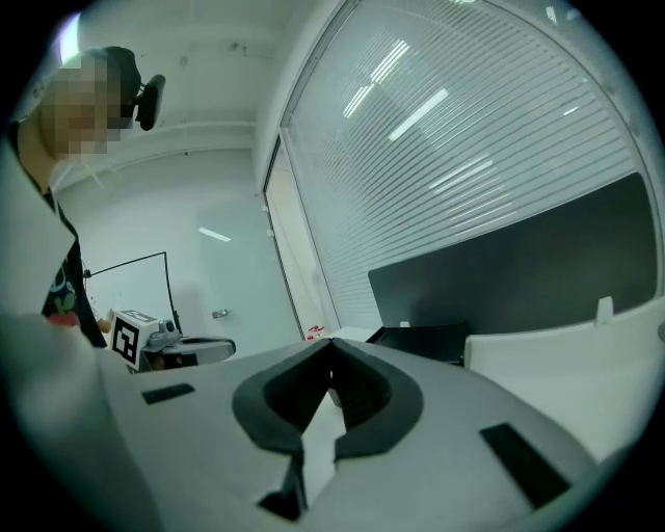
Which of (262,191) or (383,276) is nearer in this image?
(383,276)

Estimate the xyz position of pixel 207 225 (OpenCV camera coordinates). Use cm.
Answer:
(-145.5, -43.5, 152.9)

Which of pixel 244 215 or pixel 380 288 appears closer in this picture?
pixel 380 288

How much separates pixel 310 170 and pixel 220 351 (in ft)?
3.093

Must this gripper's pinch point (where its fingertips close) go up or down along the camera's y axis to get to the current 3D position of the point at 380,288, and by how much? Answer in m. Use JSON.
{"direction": "down", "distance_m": 0.036}

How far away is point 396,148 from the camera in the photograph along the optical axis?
1.333 feet

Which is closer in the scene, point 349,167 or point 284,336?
point 349,167

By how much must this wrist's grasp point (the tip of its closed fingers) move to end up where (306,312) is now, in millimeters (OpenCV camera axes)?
(-310, 557, 1772)

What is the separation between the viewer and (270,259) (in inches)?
67.83

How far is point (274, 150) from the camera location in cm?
124.7

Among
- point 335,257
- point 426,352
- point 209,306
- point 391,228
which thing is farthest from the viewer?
point 209,306

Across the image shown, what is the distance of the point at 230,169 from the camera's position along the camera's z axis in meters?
1.732

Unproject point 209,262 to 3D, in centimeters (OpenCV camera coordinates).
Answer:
(-135.7, -0.8, 148.4)

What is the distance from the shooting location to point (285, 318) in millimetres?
1660

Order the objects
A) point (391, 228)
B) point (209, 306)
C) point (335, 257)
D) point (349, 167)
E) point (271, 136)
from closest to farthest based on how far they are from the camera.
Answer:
1. point (391, 228)
2. point (349, 167)
3. point (335, 257)
4. point (271, 136)
5. point (209, 306)

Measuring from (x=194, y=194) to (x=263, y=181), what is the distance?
94.0 centimetres

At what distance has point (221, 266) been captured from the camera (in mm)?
1528

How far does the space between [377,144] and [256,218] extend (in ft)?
5.502

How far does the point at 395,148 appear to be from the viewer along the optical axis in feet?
1.341

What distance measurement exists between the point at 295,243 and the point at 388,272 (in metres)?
1.587

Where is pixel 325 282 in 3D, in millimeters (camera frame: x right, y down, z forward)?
(-34, 112, 910)

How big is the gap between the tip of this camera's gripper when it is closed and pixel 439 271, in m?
0.380

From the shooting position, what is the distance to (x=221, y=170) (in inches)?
66.40

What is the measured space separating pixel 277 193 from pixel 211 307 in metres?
1.445

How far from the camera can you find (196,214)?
1.496 m

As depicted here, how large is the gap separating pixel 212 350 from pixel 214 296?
1.695 metres

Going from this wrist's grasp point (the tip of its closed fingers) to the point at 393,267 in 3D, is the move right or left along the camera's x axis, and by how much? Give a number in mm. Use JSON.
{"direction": "right", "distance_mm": 202}
